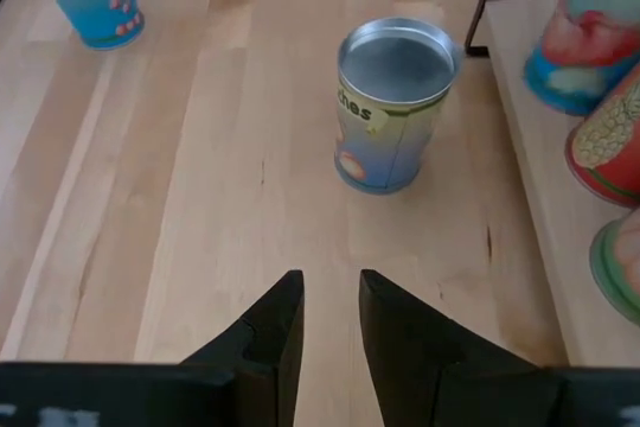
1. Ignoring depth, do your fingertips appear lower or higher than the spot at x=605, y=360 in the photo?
higher
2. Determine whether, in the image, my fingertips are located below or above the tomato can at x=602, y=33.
below
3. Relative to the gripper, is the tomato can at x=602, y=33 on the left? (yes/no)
no
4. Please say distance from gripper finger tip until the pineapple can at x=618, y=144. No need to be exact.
around 0.20 m
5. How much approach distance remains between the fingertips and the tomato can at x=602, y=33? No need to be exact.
around 0.14 m
